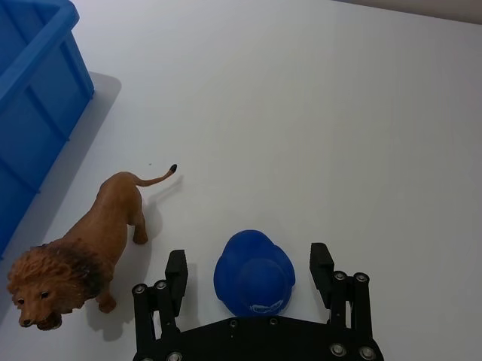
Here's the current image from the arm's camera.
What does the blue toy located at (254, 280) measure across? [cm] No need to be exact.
About 5 centimeters
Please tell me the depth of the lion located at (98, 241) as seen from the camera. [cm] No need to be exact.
About 14 centimeters
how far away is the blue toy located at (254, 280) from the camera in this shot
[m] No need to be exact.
About 0.15 meters
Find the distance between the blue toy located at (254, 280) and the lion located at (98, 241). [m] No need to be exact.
About 0.08 meters
